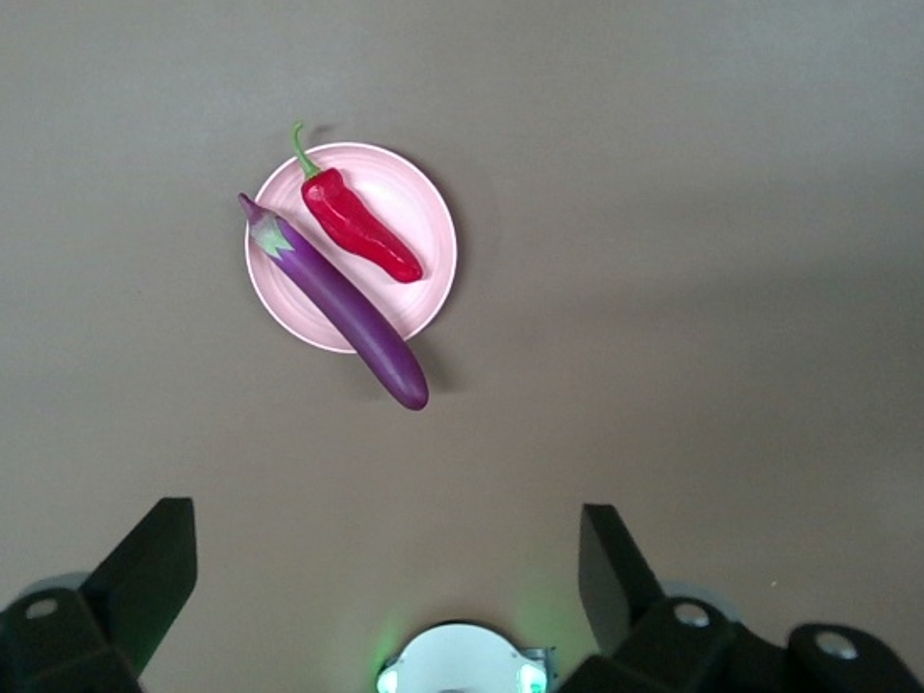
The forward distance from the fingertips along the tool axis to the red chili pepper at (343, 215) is 17 inches.
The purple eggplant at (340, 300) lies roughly 17 inches from the fingertips.
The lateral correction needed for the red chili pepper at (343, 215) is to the left.
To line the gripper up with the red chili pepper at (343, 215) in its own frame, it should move 3 inches to the left and 4 inches up.
